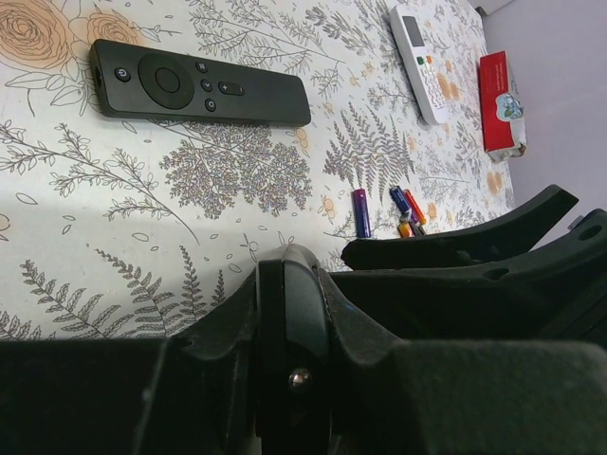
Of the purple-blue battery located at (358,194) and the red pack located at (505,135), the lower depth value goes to the purple-blue battery.
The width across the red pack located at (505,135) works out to 6.1 cm.
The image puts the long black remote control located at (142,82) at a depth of 19.2 cm.
